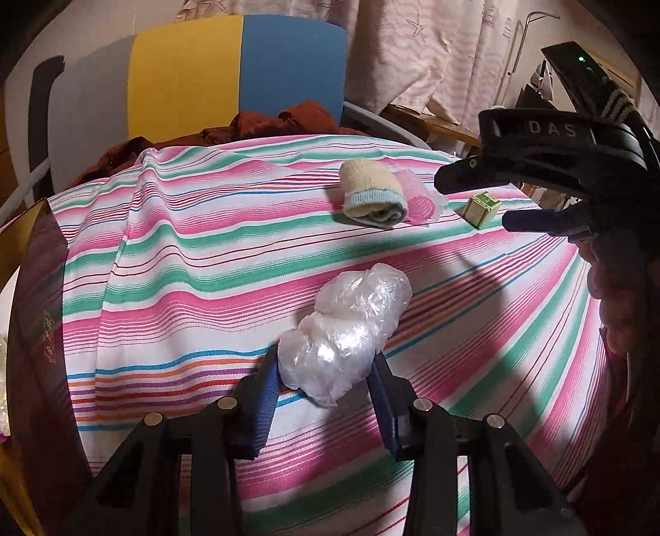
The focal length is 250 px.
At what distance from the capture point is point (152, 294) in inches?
5.01

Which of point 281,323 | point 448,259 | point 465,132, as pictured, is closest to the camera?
point 281,323

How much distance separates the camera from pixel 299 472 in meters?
0.087

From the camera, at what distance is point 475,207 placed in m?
0.255

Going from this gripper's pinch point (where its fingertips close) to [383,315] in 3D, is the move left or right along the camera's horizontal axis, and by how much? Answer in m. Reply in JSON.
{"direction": "right", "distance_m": 0.030}

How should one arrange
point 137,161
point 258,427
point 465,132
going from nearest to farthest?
1. point 258,427
2. point 137,161
3. point 465,132

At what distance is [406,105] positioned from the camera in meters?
0.761

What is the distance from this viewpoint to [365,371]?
10.8 centimetres

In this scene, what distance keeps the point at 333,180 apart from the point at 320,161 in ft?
0.158

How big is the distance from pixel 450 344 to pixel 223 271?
0.156 m

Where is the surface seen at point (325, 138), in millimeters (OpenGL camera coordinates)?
(2, 222, -330)

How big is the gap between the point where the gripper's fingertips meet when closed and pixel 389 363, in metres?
0.037

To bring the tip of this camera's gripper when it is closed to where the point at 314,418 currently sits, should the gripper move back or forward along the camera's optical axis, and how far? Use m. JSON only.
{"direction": "back", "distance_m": 0.024}

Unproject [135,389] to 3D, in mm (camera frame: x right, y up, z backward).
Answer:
(-92, -49, -92)

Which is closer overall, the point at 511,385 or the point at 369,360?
the point at 369,360

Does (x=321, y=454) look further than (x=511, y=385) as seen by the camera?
No

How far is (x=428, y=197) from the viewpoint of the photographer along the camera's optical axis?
0.219 meters

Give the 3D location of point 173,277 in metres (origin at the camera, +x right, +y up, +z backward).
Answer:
(-0.090, 0.007, -0.132)

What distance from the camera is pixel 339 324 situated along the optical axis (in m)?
0.112

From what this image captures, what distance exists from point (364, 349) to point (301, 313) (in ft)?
0.168

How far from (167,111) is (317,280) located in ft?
2.626

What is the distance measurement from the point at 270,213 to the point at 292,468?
7.31 inches

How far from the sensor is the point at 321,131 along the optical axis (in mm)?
351

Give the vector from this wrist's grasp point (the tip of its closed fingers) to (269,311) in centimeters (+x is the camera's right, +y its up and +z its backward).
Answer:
(-3.1, 2.2, -1.3)

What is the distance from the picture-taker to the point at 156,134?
0.555 m

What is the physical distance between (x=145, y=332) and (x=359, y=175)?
20.4cm

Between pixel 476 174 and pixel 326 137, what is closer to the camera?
pixel 476 174
